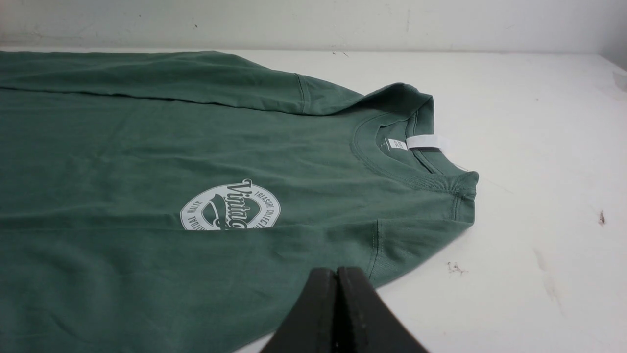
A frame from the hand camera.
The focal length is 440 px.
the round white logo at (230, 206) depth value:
39.0 cm.
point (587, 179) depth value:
43.8 cm.
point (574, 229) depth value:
37.6 cm.
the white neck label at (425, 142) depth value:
49.2 cm.
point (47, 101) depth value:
56.0 cm.
